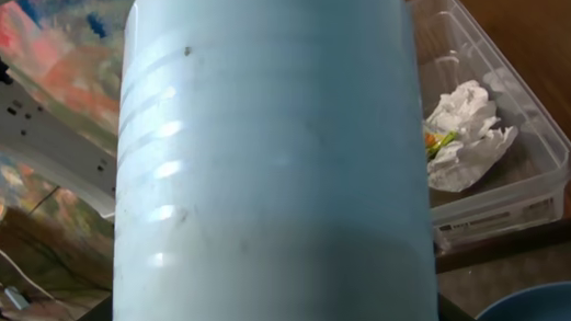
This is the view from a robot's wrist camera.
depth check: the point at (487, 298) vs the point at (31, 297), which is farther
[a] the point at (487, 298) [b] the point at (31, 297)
[b]
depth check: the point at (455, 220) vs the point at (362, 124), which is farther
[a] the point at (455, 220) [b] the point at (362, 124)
[a]
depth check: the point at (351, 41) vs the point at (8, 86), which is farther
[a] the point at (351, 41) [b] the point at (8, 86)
[b]
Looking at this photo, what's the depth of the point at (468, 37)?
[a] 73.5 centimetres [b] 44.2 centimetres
[b]
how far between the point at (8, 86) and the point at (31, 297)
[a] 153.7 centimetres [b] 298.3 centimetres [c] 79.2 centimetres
[a]
